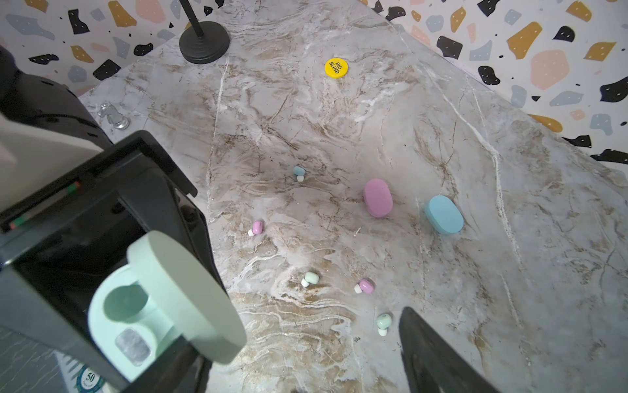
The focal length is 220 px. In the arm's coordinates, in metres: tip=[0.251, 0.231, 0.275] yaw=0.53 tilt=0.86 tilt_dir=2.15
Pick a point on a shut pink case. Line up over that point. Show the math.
Shut pink case: pixel (378, 197)
Going straight down, the gripper lands at: (317, 300)
Gap right in the image ≈ 0.103 m
Gap up in the image ≈ 0.142 m
Image right, in the arm's axes = (cos(yaw), sin(yaw)) = (cos(0.53), sin(0.53)) = (0.863, 0.506)
Image up, in the arm's axes = (-sin(yaw), cos(yaw)) = (-0.506, 0.863)
Move = gap right · image right + gap up · image up = 0.103 · (0.863, 0.506) + 0.142 · (-0.506, 0.863) = (0.017, 0.175) m
New position = tip + move = (0.251, 0.231) + (0.017, 0.175) = (0.268, 0.406) m
Length of the move = √(0.017² + 0.175²) = 0.176 m
Already lined up (within 0.02 m)? 0.176 ≥ 0.02, so no
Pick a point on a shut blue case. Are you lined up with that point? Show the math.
Shut blue case: pixel (443, 215)
Going straight down, the gripper lands at: (317, 300)
Gap right in the image ≈ 0.201 m
Gap up in the image ≈ 0.113 m
Image right, in the arm's axes = (cos(yaw), sin(yaw)) = (cos(0.53), sin(0.53)) = (0.863, 0.506)
Image up, in the arm's axes = (-sin(yaw), cos(yaw)) = (-0.506, 0.863)
Move = gap right · image right + gap up · image up = 0.201 · (0.863, 0.506) + 0.113 · (-0.506, 0.863) = (0.116, 0.199) m
New position = tip + move = (0.251, 0.231) + (0.116, 0.199) = (0.367, 0.430) m
Length of the move = √(0.116² + 0.199²) = 0.230 m
Lined up (within 0.02 m)? 0.230 ≥ 0.02, so no
